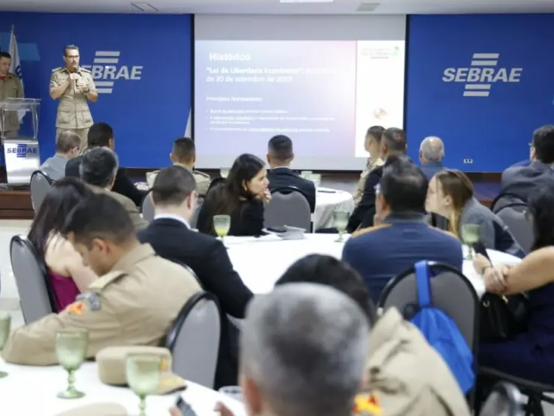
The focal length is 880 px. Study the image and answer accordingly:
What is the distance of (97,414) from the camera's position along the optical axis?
1832mm

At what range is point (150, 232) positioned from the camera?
10.7ft

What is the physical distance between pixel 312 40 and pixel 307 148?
1.68m

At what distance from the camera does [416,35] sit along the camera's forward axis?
1378cm

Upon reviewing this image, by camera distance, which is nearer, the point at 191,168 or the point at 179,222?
the point at 179,222

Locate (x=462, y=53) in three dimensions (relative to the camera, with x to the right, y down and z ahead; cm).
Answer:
(287, -239, 1378)

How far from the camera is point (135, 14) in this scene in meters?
13.7

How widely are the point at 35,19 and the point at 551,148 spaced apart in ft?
31.9

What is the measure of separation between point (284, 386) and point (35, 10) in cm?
1329

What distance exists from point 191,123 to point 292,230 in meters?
9.20

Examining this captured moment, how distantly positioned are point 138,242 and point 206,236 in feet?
1.94

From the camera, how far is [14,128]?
11.9 metres

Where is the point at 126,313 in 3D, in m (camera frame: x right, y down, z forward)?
(-0.42, 0.29, 2.44)

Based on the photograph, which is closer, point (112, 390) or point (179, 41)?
point (112, 390)

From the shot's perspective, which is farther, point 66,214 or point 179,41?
point 179,41

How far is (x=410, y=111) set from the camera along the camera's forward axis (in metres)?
13.8

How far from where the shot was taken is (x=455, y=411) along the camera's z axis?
5.53 ft

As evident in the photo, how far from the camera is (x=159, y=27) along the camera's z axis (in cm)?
1377

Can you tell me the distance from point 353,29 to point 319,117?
4.78 ft

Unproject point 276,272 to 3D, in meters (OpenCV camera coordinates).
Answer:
(0.00, 0.29, 3.94)

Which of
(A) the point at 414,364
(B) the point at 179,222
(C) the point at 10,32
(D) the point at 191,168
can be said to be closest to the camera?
(A) the point at 414,364

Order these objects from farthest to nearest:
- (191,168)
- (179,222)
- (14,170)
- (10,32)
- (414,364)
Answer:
(10,32), (14,170), (191,168), (179,222), (414,364)

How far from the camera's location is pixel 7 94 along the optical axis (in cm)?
1261
